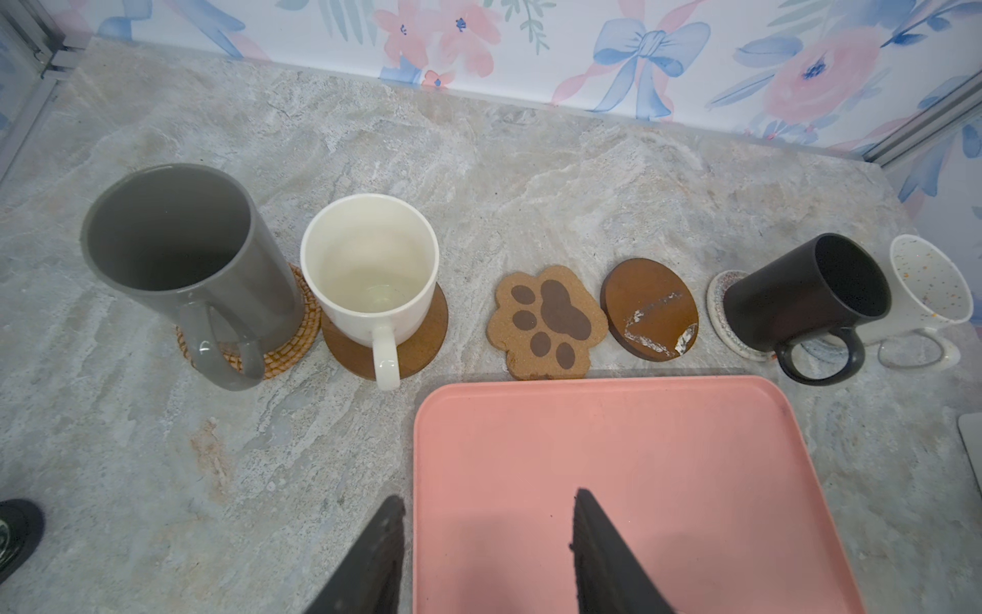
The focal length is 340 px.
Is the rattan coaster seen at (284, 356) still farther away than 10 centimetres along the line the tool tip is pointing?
yes
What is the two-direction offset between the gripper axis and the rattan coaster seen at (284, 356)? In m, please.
0.160 metres to the left / 0.067 metres down
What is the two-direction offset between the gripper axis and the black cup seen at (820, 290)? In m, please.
0.296 metres to the right / 0.033 metres down
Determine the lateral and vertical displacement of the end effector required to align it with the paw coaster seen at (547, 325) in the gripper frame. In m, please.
0.061 metres to the right / 0.072 metres down
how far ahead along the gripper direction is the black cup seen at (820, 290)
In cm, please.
21.6 centimetres
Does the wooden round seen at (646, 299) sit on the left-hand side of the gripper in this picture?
no
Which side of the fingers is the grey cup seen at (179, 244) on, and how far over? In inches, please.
7.9 inches to the left
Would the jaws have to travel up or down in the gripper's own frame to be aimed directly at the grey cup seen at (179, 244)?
up
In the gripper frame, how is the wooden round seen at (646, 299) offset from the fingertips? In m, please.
0.168 metres to the right / 0.062 metres down / 0.261 metres forward
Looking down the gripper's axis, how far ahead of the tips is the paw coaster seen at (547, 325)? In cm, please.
22.7 centimetres
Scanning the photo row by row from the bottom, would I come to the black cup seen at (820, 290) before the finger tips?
no
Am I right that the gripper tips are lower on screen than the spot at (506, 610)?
no
